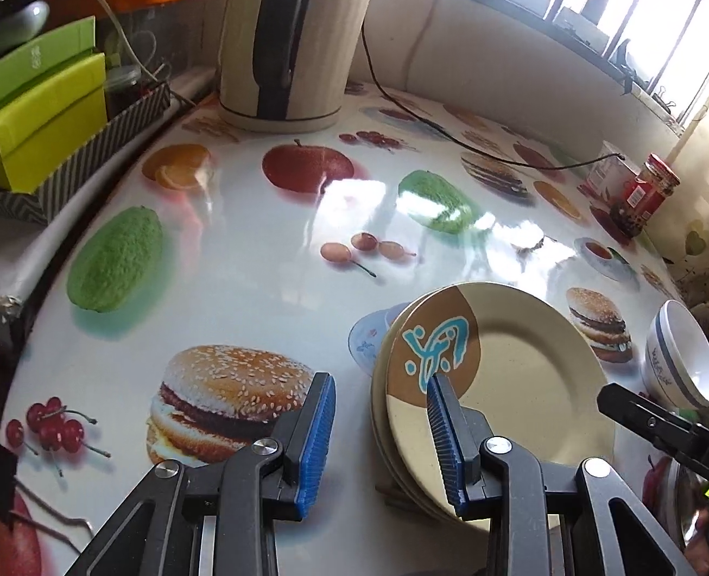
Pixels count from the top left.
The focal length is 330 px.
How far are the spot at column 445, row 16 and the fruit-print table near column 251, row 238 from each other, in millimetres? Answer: About 469 mm apart.
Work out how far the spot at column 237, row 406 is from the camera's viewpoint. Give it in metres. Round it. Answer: About 0.15 m.
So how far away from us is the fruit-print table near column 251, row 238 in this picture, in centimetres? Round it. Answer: 22 cm from the camera.
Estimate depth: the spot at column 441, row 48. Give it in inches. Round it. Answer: Around 17 in.
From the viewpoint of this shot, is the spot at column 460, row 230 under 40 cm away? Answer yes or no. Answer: yes
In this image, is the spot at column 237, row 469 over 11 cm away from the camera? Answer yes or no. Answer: no
